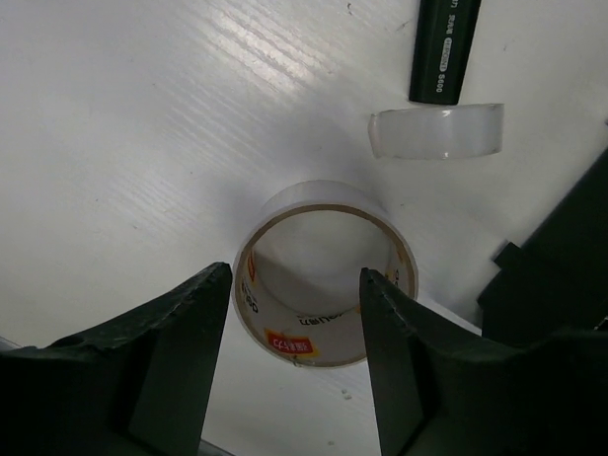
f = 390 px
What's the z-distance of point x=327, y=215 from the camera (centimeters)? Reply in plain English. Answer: Approximately 21.0 cm.
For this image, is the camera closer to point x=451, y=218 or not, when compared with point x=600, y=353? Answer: nope
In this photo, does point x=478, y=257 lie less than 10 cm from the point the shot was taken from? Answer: nope
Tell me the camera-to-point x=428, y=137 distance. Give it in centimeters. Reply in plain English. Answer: Depth: 15.5 cm.
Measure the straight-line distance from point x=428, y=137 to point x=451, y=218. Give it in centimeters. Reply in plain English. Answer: It comes to 7.0 cm.
